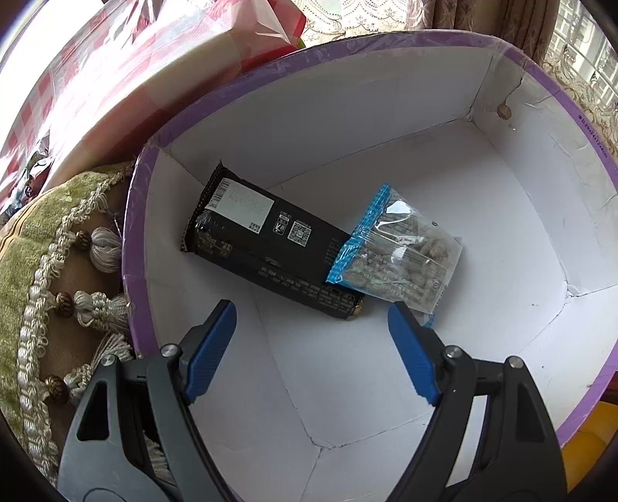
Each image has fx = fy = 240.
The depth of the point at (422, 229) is 0.159 metres.
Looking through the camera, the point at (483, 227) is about 0.182 metres away.
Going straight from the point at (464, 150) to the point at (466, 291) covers 0.146 metres.
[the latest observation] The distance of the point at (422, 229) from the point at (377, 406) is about 0.143 metres.
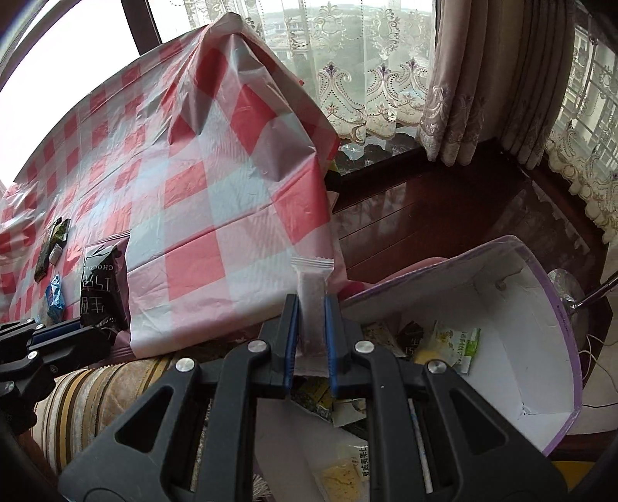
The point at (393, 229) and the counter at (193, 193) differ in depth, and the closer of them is the counter at (193, 193).
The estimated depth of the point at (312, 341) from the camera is 0.113 metres.
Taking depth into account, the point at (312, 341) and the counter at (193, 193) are 0.197 metres apart.
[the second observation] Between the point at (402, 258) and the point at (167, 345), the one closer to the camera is the point at (167, 345).
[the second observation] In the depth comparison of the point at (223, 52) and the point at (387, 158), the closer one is the point at (223, 52).
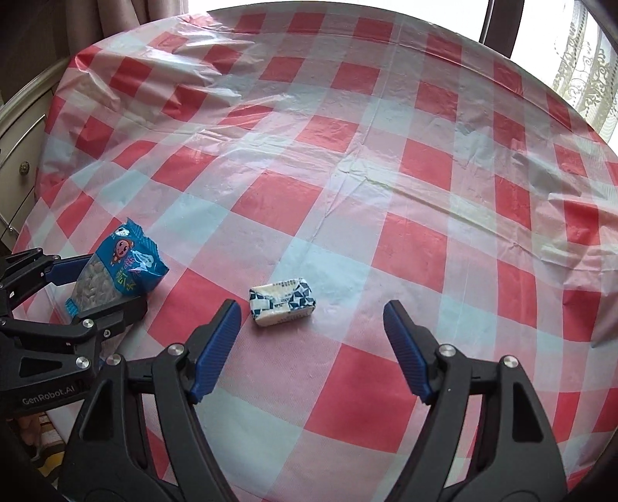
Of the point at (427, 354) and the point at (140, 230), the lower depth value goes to the point at (427, 354).
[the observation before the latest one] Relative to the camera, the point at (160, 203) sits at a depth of 0.229 metres.
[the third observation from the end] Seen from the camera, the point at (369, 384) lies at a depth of 0.158 metres.
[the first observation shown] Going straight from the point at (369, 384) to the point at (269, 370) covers 0.079 metres.
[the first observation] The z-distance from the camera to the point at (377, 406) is 0.151 metres.
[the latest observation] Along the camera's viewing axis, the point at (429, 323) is 0.133 metres out.
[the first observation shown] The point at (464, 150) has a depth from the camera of 0.203 metres.
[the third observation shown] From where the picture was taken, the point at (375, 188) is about 0.198 metres away.
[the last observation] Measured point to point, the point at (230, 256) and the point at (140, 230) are 0.071 metres apart.
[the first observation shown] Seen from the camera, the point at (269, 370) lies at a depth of 0.166 metres.
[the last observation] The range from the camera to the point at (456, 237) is 0.173 metres.
